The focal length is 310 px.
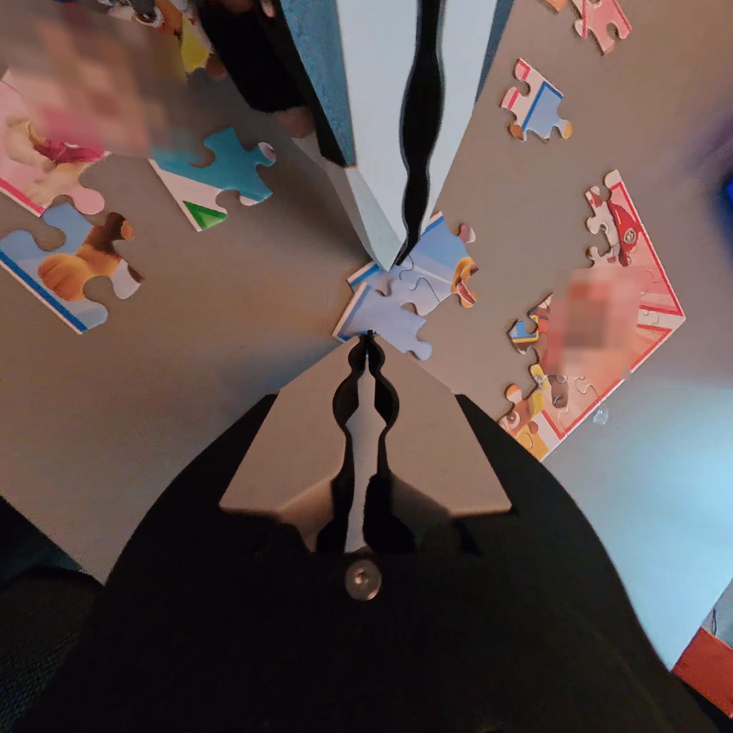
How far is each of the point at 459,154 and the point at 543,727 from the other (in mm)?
212

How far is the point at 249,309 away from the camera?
0.14m

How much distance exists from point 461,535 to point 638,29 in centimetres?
33.8

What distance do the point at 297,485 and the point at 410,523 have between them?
1.15 inches

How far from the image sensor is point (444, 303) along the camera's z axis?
0.555 ft

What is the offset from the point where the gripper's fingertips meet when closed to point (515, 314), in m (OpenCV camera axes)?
(0.087, -0.016, 0.030)

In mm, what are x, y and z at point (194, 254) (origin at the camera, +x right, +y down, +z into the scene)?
(-76, -50, 136)

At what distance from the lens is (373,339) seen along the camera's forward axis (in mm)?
124

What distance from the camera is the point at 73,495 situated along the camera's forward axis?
124mm

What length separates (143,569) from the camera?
5.4cm

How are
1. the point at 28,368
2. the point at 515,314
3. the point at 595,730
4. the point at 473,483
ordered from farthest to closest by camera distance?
the point at 515,314 > the point at 28,368 > the point at 473,483 > the point at 595,730

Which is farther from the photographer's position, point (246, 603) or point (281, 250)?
point (281, 250)

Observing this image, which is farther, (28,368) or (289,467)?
(28,368)

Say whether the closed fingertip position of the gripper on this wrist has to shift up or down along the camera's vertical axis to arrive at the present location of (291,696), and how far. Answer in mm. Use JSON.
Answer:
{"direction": "down", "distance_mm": 56}

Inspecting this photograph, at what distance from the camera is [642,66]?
0.21 meters

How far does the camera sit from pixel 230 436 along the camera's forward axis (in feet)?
0.26

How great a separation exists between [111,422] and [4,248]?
0.08 m

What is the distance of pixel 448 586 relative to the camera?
0.160 feet

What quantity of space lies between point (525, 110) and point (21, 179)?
0.25 meters

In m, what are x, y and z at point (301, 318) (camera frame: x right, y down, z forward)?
(-0.031, -0.023, 0.149)

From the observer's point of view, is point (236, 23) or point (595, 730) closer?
point (595, 730)

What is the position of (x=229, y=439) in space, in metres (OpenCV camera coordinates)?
(-0.035, 0.019, 0.079)

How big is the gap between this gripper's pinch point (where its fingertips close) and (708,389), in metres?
0.27

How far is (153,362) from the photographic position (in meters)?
0.13

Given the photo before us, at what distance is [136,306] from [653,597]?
0.36 metres

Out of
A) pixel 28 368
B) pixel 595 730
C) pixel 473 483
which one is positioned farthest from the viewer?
pixel 28 368

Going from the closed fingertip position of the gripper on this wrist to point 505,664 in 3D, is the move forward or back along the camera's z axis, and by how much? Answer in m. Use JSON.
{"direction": "back", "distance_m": 0.111}
